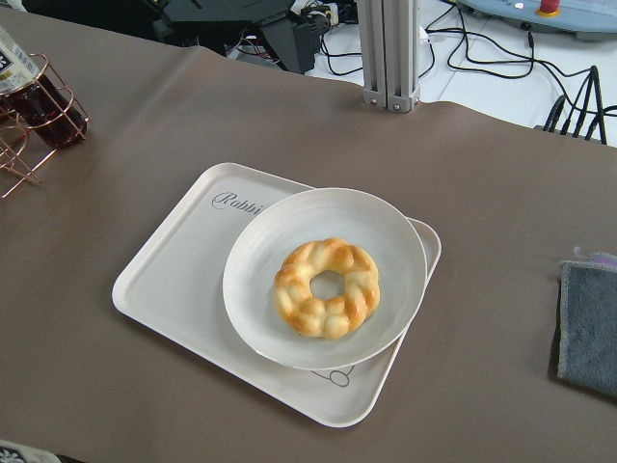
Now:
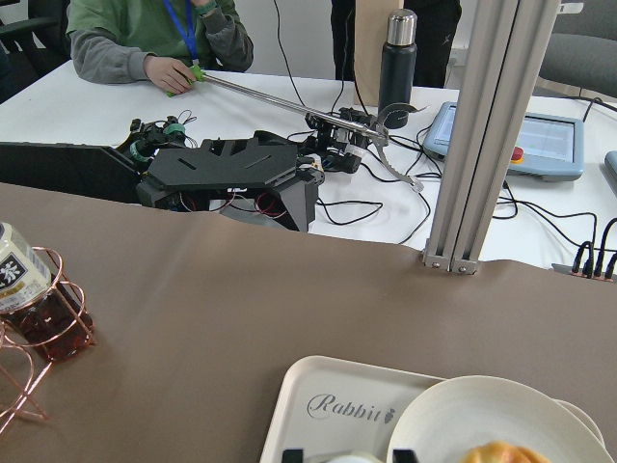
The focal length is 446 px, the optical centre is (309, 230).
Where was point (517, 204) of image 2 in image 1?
[534, 63]
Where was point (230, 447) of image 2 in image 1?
[149, 217]
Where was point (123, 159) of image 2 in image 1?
[151, 0]
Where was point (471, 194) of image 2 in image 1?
[384, 16]
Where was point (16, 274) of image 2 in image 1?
[3, 63]
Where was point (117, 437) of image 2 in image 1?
[80, 201]
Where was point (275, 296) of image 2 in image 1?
[225, 118]
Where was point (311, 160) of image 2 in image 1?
[326, 9]
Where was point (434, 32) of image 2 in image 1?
out of view
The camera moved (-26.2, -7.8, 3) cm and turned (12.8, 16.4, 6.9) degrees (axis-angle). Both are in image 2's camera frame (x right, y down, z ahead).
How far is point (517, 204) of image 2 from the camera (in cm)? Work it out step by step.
In image 1: (534, 63)
Lens distortion: small
With the camera's turn undone = (534, 63) rotated by (-12.8, -16.4, -6.9) degrees = (370, 164)
Shift in x = 370 − 517 = -147 px
Pixels from centre = 370 − 309 = 61 px
Depth = (focal length × move right − pixels from centre × move ahead) / shift = (446 × (-26.2) − 61 × 3) / (-147) = (-11685.2 − 183) / (-147) = -11868.2 / (-147) = 80.7 cm
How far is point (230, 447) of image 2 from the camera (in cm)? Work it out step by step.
In image 1: (149, 217)
Lens distortion: small
With the camera's turn undone = (149, 217) rotated by (-12.8, -16.4, -6.9) degrees = (-18, 357)
Shift in x = -18 − 230 = -248 px
Pixels from centre = -18 − 309 = -327 px
Depth = (focal length × move right − pixels from centre × move ahead) / shift = (446 × (-26.2) − (-327) × 3) / (-248) = (-11685.2 − (-981)) / (-248) = -10704.2 / (-248) = 43.2 cm
